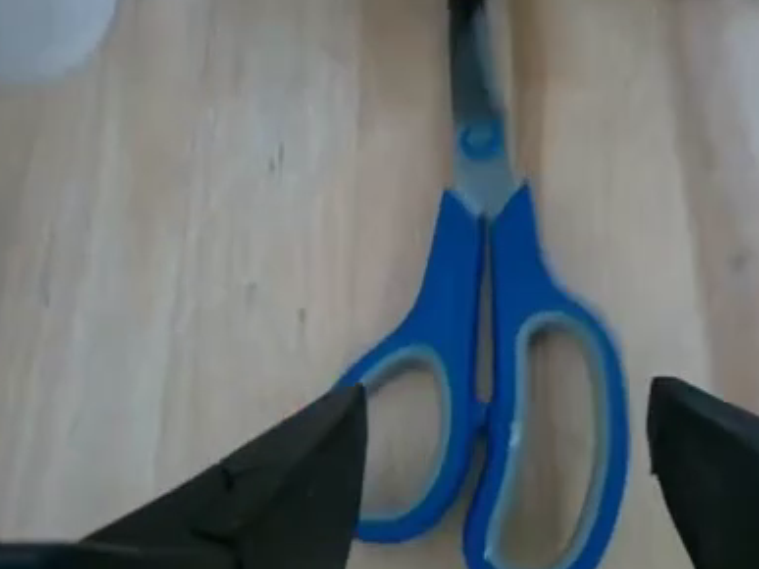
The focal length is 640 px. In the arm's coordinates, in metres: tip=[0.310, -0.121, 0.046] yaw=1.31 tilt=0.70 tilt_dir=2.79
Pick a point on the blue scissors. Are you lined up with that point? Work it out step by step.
Blue scissors: pixel (487, 205)
Spot straight below the gripper: (474, 437)
Offset right in the picture ≈ 0.005 m
Offset up in the picture ≈ 0.066 m
Picture right, in the arm's axes = (cos(yaw), sin(yaw)) = (cos(1.31), sin(1.31)) = (0.258, 0.966)
Picture up, in the arm's axes = (-sin(yaw), cos(yaw)) = (-0.966, 0.258)
Move = offset right × picture right + offset up × picture up = 0.005 × (0.258, 0.966) + 0.066 × (-0.966, 0.258) = (-0.062, 0.022) m
New position = tip + move = (0.310, -0.121) + (-0.062, 0.022) = (0.248, -0.099) m
Distance to move = √((-0.062)² + 0.022²) = 0.066 m
Lined up (within 0.02 m)? 0.066 ≥ 0.02, so no
